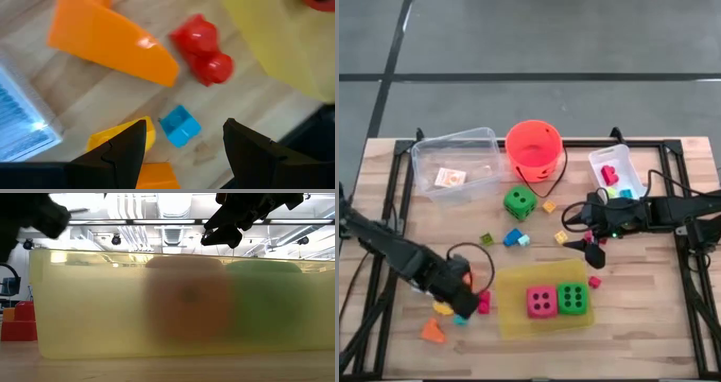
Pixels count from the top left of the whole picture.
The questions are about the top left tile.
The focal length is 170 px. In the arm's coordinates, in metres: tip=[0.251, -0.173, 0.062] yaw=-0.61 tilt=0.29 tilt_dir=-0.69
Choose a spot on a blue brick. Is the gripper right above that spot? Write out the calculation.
Blue brick: pixel (179, 125)
Spot straight below the gripper: (158, 89)
Offset right in the image: about 0.014 m
Offset up in the image: about -0.028 m
Image right, in the arm's axes = (cos(yaw), sin(yaw)) = (cos(-0.61), sin(-0.61)) = (0.820, -0.573)
Image up, in the arm's axes = (-sin(yaw), cos(yaw)) = (0.573, 0.820)
Move = offset right * image right + offset up * image up = 0.014 * (0.820, -0.573) + (-0.028) * (0.573, 0.820) = (-0.005, -0.031) m
Target = tip + move = (0.251, -0.173) + (-0.005, -0.031) = (0.246, -0.204) m
Distance to move = sqrt((-0.005)^2 + (-0.031)^2) = 0.031 m
Lined up (within 0.02 m)? 0.031 >= 0.02, so no
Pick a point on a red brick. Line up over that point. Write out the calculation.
Red brick: pixel (201, 50)
Spot straight below the gripper: (158, 89)
Offset right in the image: about 0.029 m
Offset up in the image: about 0.042 m
Image right, in the arm's axes = (cos(yaw), sin(yaw)) = (cos(-0.61), sin(-0.61)) = (0.820, -0.573)
Image up, in the arm's axes = (-sin(yaw), cos(yaw)) = (0.573, 0.820)
Move = offset right * image right + offset up * image up = 0.029 * (0.820, -0.573) + 0.042 * (0.573, 0.820) = (0.048, 0.018) m
Target = tip + move = (0.251, -0.173) + (0.048, 0.018) = (0.299, -0.155) m
Distance to move = sqrt(0.048^2 + 0.018^2) = 0.051 m
Lined up to begin with (within 0.02 m)? 0.051 >= 0.02, so no
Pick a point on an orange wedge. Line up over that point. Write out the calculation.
Orange wedge: pixel (113, 42)
Spot straight below the gripper: (158, 89)
Offset right in the image: about -0.039 m
Offset up in the image: about 0.050 m
Image right, in the arm's axes = (cos(yaw), sin(yaw)) = (cos(-0.61), sin(-0.61)) = (0.820, -0.573)
Image up, in the arm's axes = (-sin(yaw), cos(yaw)) = (0.573, 0.820)
Move = offset right * image right + offset up * image up = -0.039 * (0.820, -0.573) + 0.050 * (0.573, 0.820) = (-0.003, 0.063) m
Target = tip + move = (0.251, -0.173) + (-0.003, 0.063) = (0.248, -0.110) m
Distance to move = sqrt((-0.003)^2 + 0.063^2) = 0.063 m
Lined up to begin with (within 0.02 m)? 0.063 >= 0.02, so no
